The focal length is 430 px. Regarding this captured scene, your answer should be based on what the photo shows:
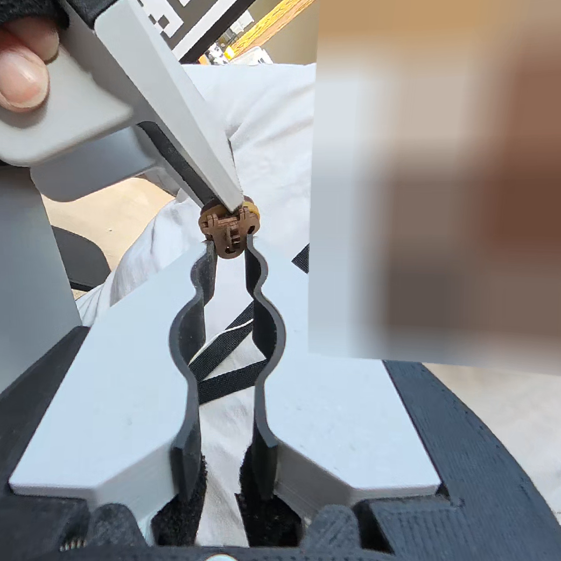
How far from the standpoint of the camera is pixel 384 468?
68 mm

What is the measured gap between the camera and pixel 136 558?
51mm

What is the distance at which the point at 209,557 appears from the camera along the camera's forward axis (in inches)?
2.04

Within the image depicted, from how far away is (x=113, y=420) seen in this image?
71mm

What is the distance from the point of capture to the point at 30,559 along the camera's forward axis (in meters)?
0.053

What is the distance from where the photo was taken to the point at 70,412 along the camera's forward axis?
7.2 centimetres

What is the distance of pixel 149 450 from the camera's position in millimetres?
67

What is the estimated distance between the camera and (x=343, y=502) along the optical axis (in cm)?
6.4

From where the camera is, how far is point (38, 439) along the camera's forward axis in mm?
67
